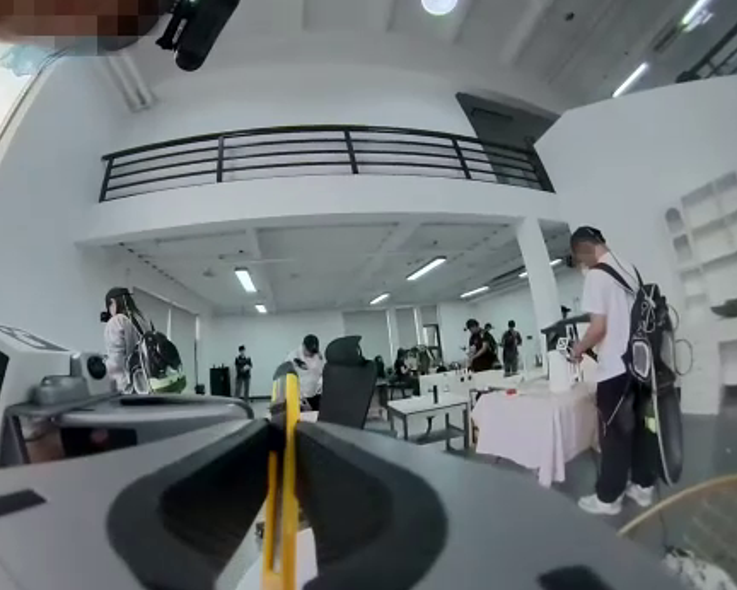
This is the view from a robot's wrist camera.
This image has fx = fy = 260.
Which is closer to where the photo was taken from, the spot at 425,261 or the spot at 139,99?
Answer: The spot at 139,99.
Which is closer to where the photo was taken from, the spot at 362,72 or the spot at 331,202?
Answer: The spot at 331,202.
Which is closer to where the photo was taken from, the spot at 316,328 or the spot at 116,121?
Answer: The spot at 116,121.
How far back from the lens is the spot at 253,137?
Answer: 2.42 meters.
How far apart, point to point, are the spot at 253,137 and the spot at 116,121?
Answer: 1.92 meters.
